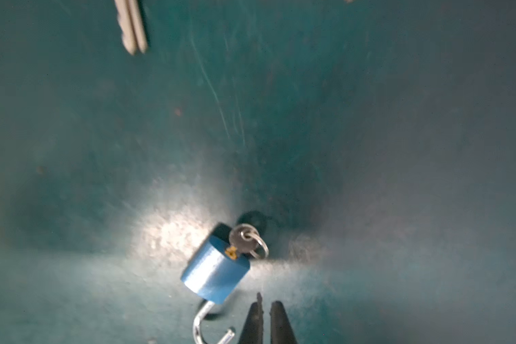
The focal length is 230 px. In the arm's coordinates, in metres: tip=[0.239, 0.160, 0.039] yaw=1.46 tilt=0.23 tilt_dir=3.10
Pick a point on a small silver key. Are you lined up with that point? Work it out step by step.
Small silver key: at (242, 240)
Spot straight below the gripper: (265, 273)
Error right in the picture ≈ -0.011 m
Error up in the picture ≈ 0.021 m
Picture right, in the arm's axes = (cos(yaw), sin(yaw)) = (cos(1.46), sin(1.46)) = (0.111, 0.994)
Picture up, in the arm's axes = (-sin(yaw), cos(yaw)) = (-0.994, 0.111)
Move = error right × picture right + error up × picture up = -0.011 × (0.111, 0.994) + 0.021 × (-0.994, 0.111) = (-0.022, -0.009) m
Target = tip + move = (0.239, 0.160) + (-0.022, -0.009) = (0.217, 0.151) m
Length of the move = √((-0.022)² + (-0.009)²) = 0.024 m
Lined up (within 0.02 m)? 0.024 ≥ 0.02, so no
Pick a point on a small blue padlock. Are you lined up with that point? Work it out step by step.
Small blue padlock: at (215, 270)
Spot straight below the gripper: (265, 273)
Error right in the picture ≈ -0.024 m
Error up in the picture ≈ 0.008 m
Picture right, in the arm's axes = (cos(yaw), sin(yaw)) = (cos(1.46), sin(1.46)) = (0.111, 0.994)
Picture up, in the arm's axes = (-sin(yaw), cos(yaw)) = (-0.994, 0.111)
Move = error right × picture right + error up × picture up = -0.024 × (0.111, 0.994) + 0.008 × (-0.994, 0.111) = (-0.011, -0.023) m
Target = tip + move = (0.239, 0.160) + (-0.011, -0.023) = (0.228, 0.137) m
Length of the move = √((-0.011)² + (-0.023)²) = 0.025 m
Lined up (within 0.02 m)? 0.025 ≥ 0.02, so no
